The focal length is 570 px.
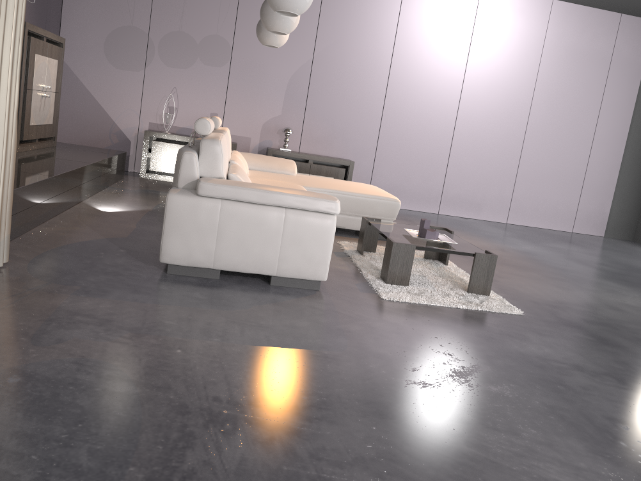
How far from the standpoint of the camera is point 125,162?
6.31 metres

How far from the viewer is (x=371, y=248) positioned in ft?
14.6

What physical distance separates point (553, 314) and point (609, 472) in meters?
1.84

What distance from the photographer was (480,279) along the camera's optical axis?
12.0 ft

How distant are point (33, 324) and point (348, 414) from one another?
4.12 ft

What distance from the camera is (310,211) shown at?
3134 millimetres

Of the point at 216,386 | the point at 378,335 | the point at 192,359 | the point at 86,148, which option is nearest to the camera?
the point at 216,386

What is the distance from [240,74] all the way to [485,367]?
5.41 metres

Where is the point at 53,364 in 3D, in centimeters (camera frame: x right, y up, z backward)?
(-89, -41, -191)

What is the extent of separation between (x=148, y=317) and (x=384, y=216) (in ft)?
9.78

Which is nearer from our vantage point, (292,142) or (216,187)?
(216,187)

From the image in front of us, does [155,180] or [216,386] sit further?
[155,180]

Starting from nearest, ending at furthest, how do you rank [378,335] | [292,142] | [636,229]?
1. [378,335]
2. [292,142]
3. [636,229]

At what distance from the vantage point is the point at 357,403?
1980mm

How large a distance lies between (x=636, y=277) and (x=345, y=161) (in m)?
3.36

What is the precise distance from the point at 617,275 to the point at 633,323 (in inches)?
70.4

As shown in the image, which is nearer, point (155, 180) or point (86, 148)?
point (86, 148)

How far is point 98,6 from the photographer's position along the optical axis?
257 inches

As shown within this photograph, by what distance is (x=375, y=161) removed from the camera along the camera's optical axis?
739cm

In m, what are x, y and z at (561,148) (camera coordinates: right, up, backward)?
(3.30, 1.26, -7.71)

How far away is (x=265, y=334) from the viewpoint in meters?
2.47

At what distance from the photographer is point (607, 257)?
620 cm

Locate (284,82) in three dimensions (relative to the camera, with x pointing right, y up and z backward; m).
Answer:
(-0.45, 1.98, -7.01)
